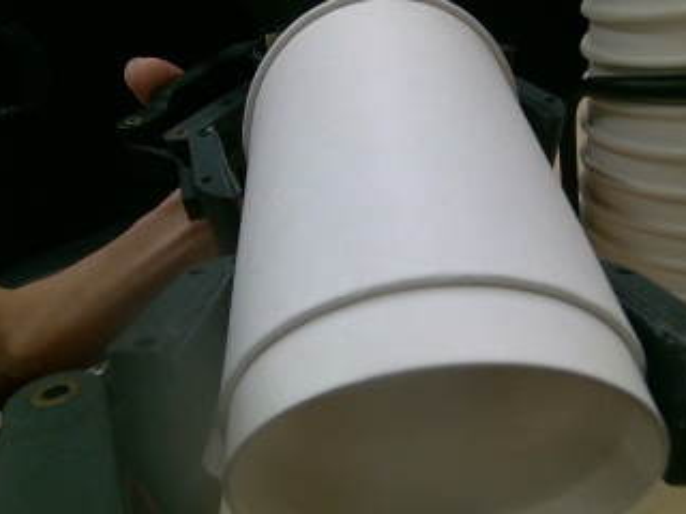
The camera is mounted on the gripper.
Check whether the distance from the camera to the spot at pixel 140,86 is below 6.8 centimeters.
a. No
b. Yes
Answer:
a. No
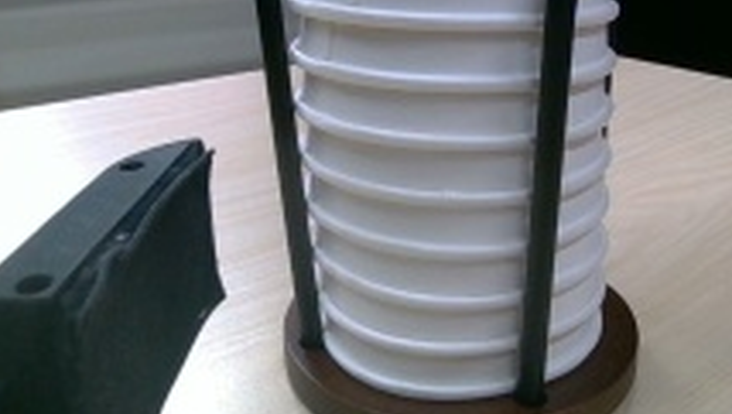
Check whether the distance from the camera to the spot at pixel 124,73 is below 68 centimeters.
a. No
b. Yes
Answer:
a. No
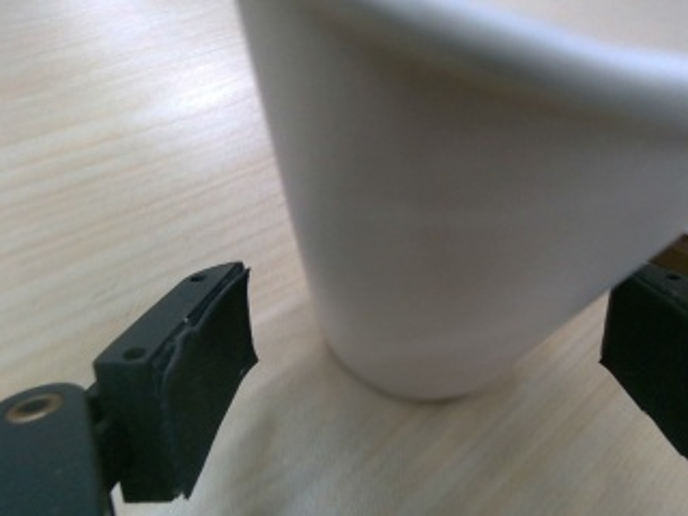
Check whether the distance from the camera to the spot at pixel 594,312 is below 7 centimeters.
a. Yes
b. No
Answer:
b. No
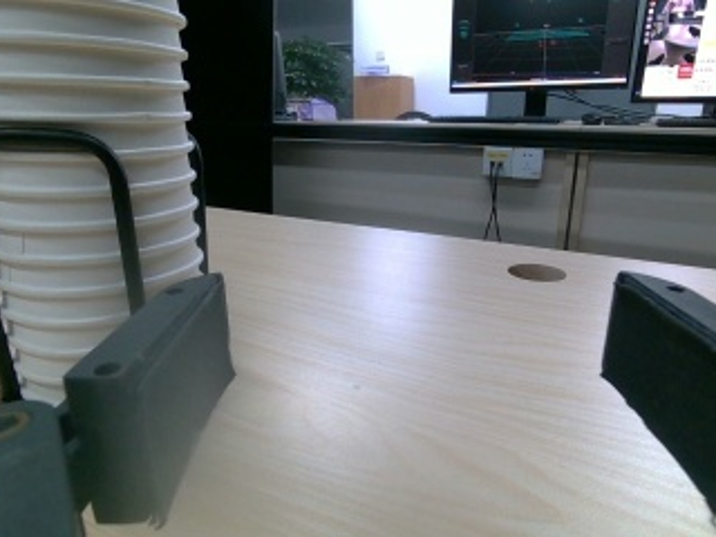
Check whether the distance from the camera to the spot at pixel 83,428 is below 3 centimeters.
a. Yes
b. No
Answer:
b. No
